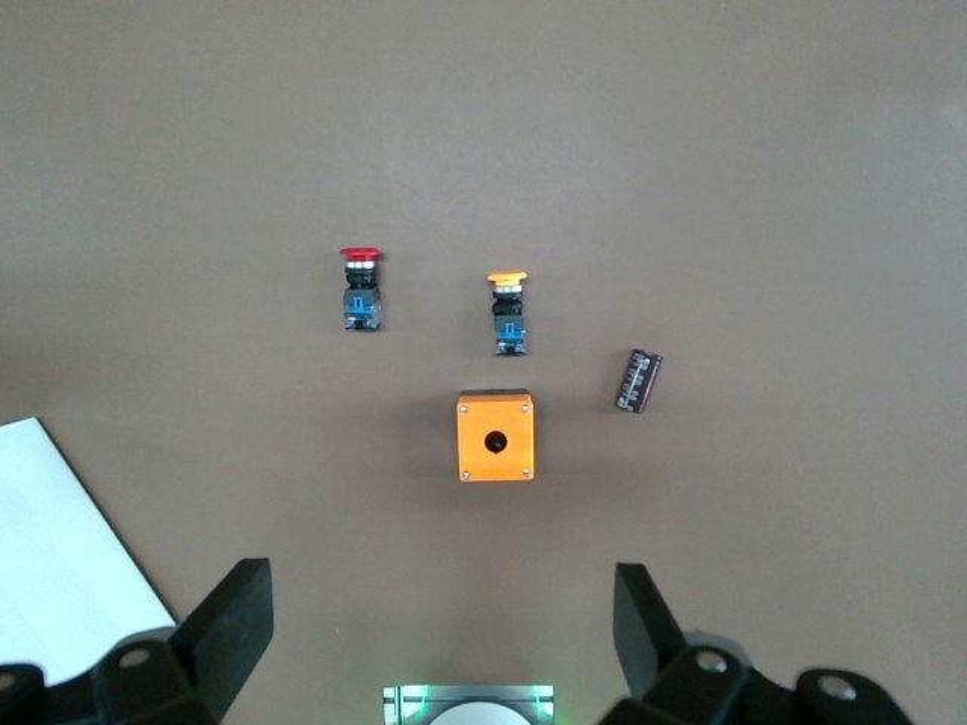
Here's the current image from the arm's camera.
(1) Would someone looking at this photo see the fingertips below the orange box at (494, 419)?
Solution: yes
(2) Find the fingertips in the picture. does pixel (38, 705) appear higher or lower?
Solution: lower
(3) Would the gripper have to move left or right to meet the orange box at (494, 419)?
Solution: right
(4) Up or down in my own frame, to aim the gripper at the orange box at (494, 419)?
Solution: down
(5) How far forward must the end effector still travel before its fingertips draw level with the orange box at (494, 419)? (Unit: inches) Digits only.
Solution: 15.3
